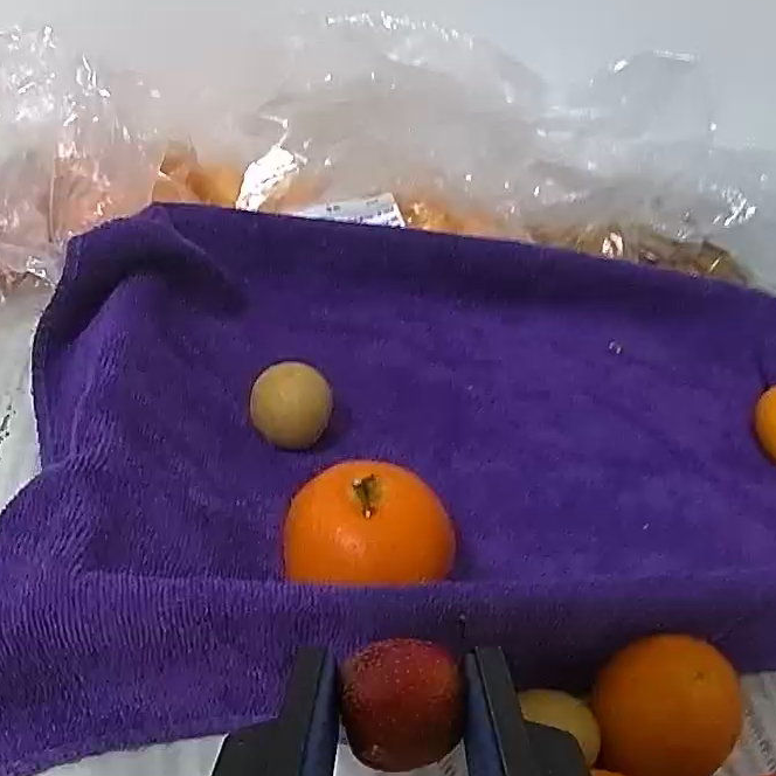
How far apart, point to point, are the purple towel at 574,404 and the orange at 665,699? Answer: 15 centimeters.
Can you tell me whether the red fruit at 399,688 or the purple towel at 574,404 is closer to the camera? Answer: The red fruit.
